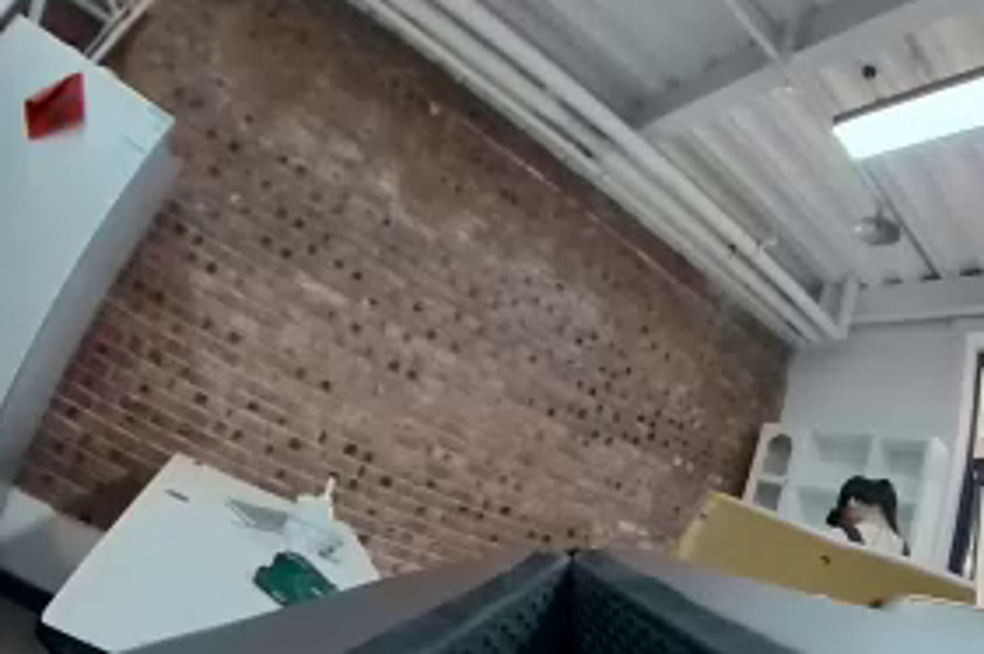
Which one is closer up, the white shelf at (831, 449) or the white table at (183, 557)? white table
